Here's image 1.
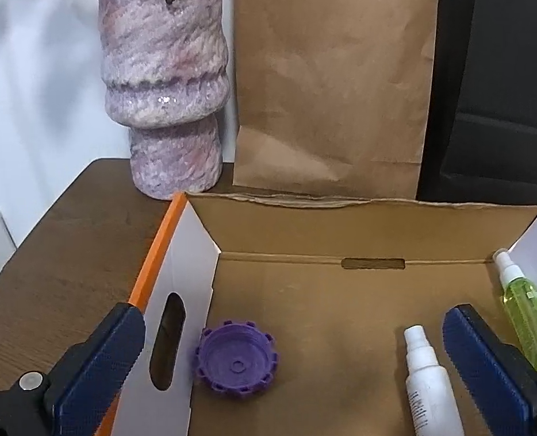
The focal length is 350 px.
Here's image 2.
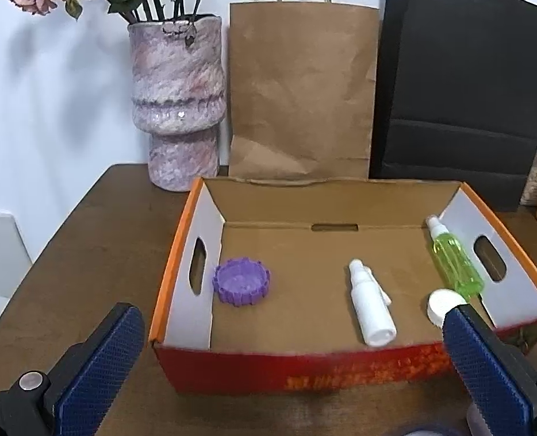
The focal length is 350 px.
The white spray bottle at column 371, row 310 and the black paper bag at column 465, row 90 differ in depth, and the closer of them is the white spray bottle.
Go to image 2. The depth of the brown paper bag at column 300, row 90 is 0.451 meters.
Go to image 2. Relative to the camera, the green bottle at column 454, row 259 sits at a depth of 0.344 meters.
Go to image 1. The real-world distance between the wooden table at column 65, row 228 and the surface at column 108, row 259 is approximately 0.081 meters.
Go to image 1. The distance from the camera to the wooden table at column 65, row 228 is 0.340 meters.
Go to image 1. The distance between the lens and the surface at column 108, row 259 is 0.307 meters.
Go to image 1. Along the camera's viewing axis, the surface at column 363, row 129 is 0.337 meters out.
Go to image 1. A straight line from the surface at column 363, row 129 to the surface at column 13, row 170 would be 0.605 meters long.
